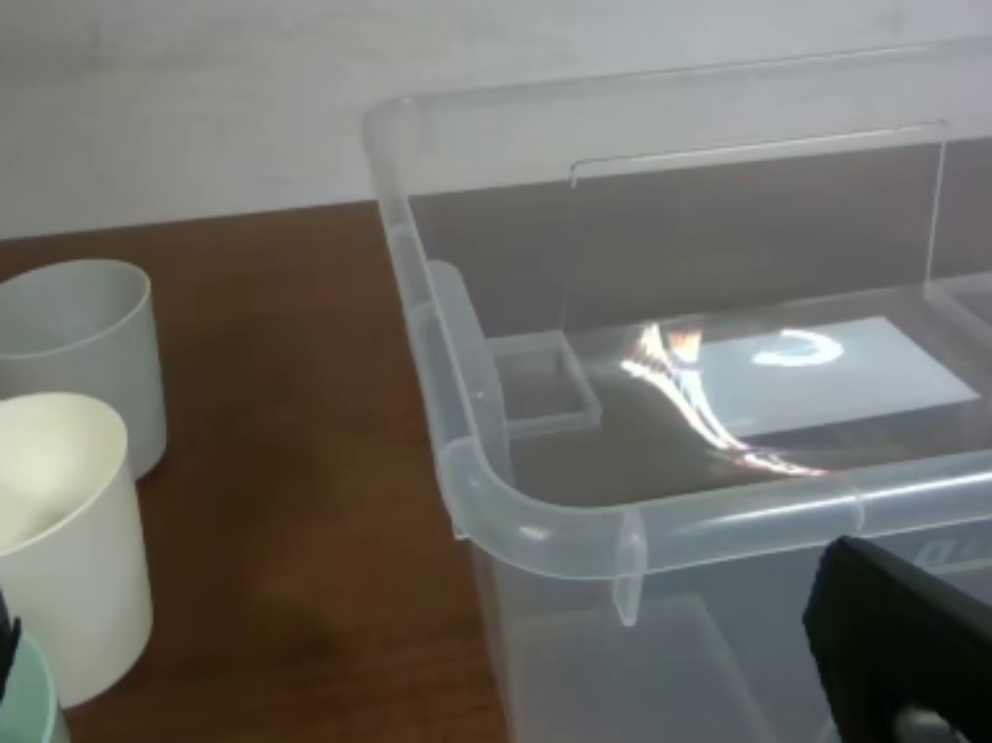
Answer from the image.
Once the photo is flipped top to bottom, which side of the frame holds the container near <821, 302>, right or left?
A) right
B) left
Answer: A
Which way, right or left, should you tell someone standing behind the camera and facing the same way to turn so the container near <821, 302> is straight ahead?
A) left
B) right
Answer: B
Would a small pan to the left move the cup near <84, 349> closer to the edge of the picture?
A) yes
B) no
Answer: B
